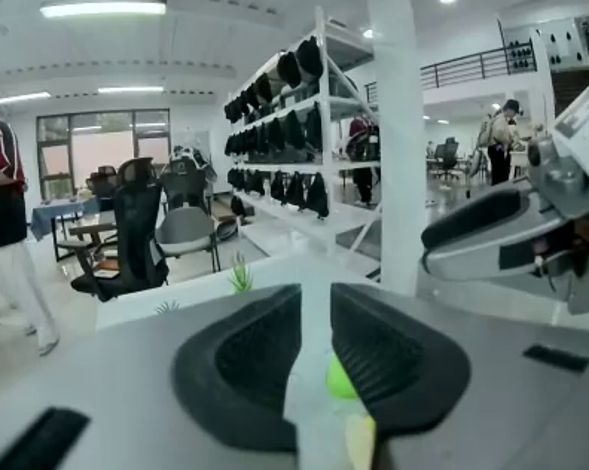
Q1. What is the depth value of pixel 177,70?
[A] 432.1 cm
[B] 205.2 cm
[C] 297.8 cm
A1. C

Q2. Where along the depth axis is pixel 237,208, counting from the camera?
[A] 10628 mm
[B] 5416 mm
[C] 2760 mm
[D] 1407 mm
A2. C

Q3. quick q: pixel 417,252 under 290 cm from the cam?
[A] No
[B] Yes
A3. B

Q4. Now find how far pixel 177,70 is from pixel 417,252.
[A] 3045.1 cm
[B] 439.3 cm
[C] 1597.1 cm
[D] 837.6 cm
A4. B

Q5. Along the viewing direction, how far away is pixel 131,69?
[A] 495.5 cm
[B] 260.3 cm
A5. B

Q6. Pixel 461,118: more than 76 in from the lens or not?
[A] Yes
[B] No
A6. A

